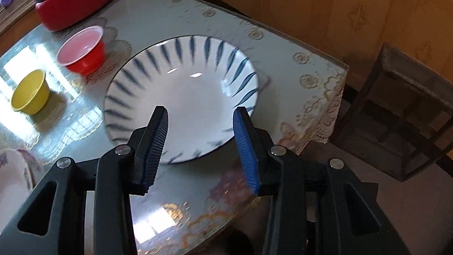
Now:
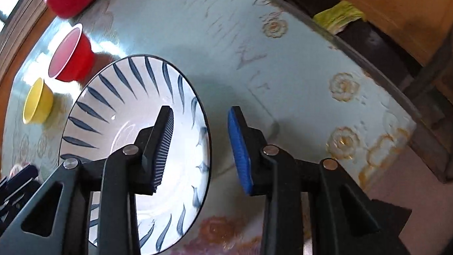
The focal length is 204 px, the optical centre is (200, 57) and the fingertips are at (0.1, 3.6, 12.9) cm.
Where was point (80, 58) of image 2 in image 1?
[96, 53]
